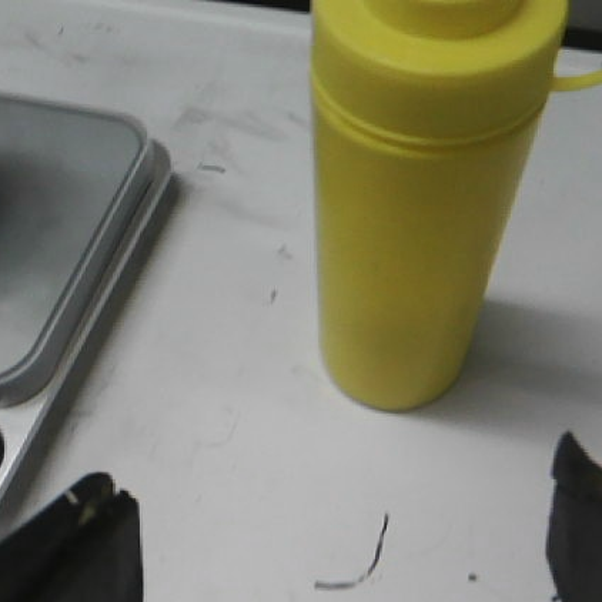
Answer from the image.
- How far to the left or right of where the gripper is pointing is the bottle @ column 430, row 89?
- 20 mm to the right
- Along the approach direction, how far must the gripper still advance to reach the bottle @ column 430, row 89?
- 67 mm
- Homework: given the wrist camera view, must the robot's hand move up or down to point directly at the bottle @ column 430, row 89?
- up
